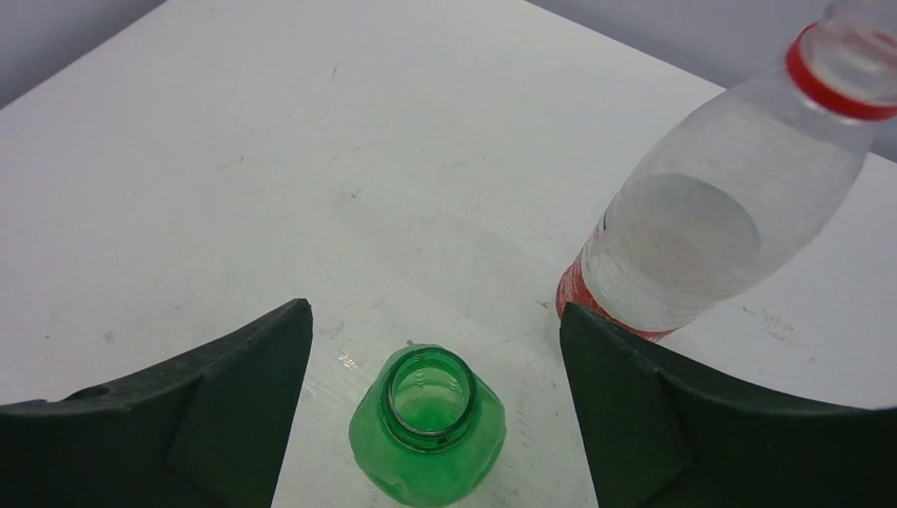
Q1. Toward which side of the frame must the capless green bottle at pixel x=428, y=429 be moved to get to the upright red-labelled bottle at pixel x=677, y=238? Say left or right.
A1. right

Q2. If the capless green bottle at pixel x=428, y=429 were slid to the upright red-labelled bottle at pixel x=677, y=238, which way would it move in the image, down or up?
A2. up

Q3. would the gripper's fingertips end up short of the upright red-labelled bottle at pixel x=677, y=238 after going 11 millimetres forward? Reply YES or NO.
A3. YES.

